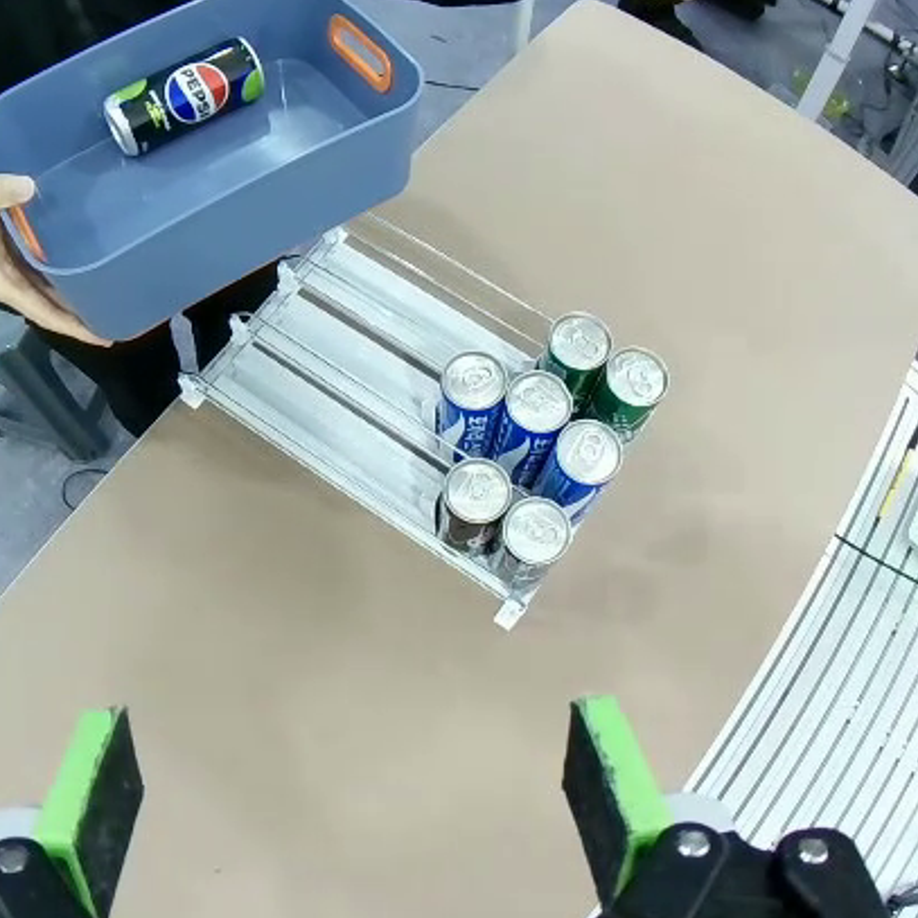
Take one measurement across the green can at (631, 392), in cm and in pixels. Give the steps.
Actual size ~ 4.6 cm
Endpoints: (604, 374), (653, 407)
Size in pixels = sqrt((653 - 604)**2 + (407 - 374)**2) = 59 px
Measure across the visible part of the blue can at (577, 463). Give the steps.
Actual size ~ 4.8 cm
Endpoints: (556, 446), (605, 486)
Size in pixels = sqrt((605 - 556)**2 + (486 - 446)**2) = 63 px
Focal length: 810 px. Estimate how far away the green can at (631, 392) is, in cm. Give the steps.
Distance = focal length * actual size / size in pixels = 810 * 4.6 / 59 = 63.2 cm
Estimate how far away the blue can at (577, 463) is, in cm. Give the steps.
Distance = focal length * actual size / size in pixels = 810 * 4.8 / 63 = 61.7 cm
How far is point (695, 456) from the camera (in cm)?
73.0
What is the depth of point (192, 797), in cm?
65.3
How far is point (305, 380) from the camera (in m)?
0.772
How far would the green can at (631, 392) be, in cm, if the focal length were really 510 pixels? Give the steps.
Distance = focal length * actual size / size in pixels = 510 * 4.6 / 59 = 39.8 cm
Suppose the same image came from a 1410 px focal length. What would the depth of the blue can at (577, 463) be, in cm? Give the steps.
Distance = focal length * actual size / size in pixels = 1410 * 4.8 / 63 = 107.4 cm
